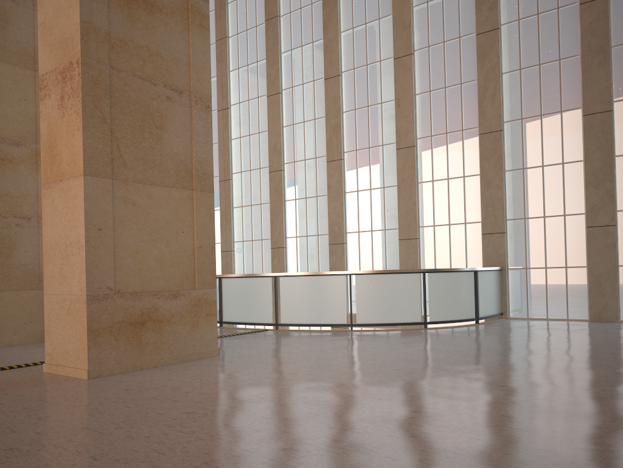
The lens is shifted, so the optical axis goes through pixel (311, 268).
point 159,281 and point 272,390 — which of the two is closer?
point 272,390

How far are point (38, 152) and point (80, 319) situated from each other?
810 centimetres

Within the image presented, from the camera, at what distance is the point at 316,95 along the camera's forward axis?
919 inches

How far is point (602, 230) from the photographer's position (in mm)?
16596

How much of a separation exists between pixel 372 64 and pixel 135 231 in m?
14.9

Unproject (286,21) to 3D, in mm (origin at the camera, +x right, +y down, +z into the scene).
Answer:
(-1141, -11176, 24328)

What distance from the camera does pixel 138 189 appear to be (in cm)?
1022

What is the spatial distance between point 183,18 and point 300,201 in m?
13.1

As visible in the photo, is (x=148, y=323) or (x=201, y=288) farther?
(x=201, y=288)

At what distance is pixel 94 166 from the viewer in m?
9.48

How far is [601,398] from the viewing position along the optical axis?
6952mm

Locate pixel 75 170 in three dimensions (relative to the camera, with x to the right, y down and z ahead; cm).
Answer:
(-414, -174, 946)

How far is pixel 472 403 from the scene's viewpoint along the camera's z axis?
688 centimetres

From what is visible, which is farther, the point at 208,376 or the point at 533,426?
the point at 208,376

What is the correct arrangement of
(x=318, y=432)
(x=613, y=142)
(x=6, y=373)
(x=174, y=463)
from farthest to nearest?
(x=613, y=142), (x=6, y=373), (x=318, y=432), (x=174, y=463)

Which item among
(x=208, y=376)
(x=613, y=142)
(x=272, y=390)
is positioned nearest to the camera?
(x=272, y=390)

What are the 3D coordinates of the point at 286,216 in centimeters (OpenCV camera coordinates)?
(-115, -241, 2442)

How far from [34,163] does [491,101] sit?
48.3 feet

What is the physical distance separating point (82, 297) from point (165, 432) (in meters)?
4.35

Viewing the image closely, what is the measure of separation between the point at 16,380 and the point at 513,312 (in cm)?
1505

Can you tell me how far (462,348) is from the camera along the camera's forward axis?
38.6ft

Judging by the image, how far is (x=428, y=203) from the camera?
66.4 feet

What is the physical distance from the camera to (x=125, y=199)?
9991mm
